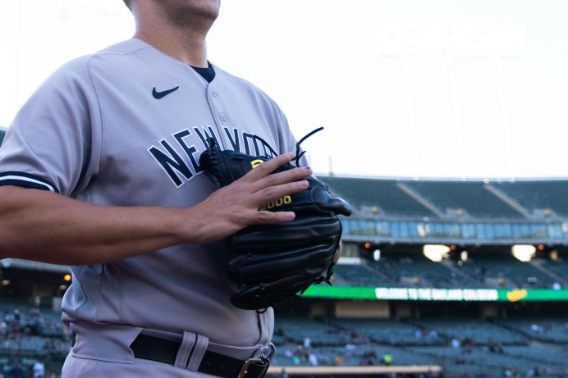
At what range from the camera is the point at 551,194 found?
2292 inches

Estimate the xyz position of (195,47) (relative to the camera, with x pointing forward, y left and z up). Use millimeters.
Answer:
(2279, 281, 451)

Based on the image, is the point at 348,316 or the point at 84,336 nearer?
the point at 84,336

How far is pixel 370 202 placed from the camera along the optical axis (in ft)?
181

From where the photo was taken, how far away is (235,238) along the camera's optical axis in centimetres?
175

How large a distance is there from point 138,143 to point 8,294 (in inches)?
1626

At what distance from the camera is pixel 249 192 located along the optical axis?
1.72 meters

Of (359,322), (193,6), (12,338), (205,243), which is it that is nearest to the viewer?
(205,243)

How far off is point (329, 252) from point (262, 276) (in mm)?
232

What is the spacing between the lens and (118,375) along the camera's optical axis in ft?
5.62

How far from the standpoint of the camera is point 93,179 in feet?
6.26

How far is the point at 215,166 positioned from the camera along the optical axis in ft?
6.09

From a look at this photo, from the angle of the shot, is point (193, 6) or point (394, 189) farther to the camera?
point (394, 189)

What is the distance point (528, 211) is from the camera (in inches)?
2199

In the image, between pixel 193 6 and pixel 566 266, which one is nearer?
pixel 193 6

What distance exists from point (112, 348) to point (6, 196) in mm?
445

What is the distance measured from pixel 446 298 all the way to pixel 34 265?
2697cm

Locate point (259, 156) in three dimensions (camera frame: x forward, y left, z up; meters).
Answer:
(2.11, 0.07, 0.10)

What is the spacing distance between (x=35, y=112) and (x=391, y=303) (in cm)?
5187

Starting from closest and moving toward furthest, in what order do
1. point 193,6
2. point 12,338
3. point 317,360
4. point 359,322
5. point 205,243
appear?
point 205,243, point 193,6, point 12,338, point 317,360, point 359,322

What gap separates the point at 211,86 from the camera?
7.20ft

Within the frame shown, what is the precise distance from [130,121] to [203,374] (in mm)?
680

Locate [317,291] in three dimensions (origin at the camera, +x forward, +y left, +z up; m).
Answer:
(46.00, -2.08, -6.50)
